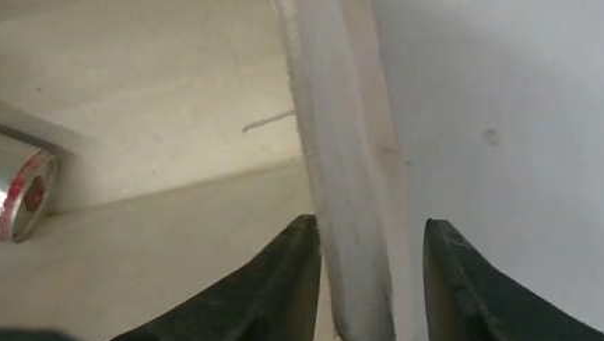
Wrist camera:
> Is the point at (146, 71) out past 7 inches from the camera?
Yes.
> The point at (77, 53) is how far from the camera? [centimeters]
34.7
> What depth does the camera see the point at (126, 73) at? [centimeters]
34.9
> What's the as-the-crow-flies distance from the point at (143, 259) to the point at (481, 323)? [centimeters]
25.1
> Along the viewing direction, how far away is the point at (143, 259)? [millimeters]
311
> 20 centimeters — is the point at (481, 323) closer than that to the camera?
Yes.
